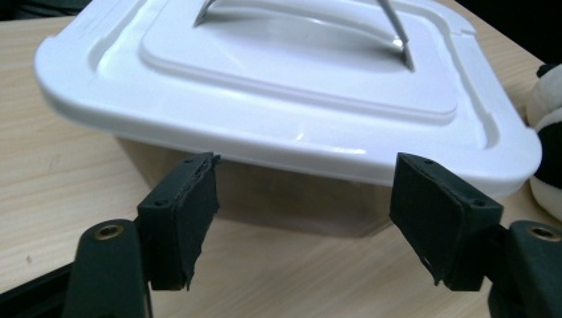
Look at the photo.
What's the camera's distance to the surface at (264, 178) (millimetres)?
The depth is 262 millimetres.

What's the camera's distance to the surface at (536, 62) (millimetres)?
The depth is 469 millimetres.

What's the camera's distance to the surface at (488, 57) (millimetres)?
The depth is 455 millimetres.

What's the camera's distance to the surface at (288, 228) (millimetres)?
The depth is 238 millimetres.

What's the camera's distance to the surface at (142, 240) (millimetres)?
The depth is 69 millimetres.

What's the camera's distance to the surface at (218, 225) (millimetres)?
The depth is 230 millimetres.

